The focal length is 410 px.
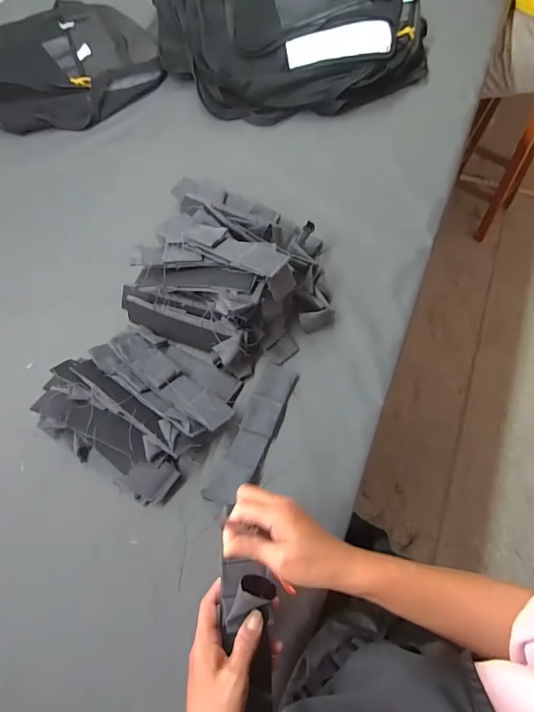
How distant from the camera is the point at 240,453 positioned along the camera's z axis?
1.732 feet

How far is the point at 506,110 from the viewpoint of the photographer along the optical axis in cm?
206.8

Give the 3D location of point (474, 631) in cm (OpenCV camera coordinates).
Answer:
(16.4, 21.7, 32.3)

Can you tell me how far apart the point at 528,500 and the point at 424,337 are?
61.7 centimetres

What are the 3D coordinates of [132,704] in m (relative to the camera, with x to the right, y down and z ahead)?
(-0.145, 0.377, 0.442)

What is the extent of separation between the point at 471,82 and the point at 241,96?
1.651ft

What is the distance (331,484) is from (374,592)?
17.9cm

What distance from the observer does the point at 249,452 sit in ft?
1.736

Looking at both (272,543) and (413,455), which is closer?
(272,543)

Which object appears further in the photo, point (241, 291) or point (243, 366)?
point (243, 366)

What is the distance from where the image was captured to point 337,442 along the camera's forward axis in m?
0.542

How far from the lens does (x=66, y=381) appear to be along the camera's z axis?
0.571 metres

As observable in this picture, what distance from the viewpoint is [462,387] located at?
1425mm

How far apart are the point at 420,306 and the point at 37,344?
1328 mm

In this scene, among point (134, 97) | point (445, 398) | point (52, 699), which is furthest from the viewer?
point (445, 398)

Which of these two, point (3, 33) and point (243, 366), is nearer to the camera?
point (243, 366)

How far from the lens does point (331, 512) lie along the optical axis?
499mm

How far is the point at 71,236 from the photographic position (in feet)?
2.597

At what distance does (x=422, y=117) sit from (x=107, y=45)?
0.770m

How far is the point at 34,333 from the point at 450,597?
2.471ft

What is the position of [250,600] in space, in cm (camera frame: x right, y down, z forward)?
(-1.5, 21.8, 36.6)

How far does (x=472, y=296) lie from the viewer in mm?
1600

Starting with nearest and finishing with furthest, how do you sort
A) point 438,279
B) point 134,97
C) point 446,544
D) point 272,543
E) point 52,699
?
point 272,543 < point 52,699 < point 134,97 < point 446,544 < point 438,279
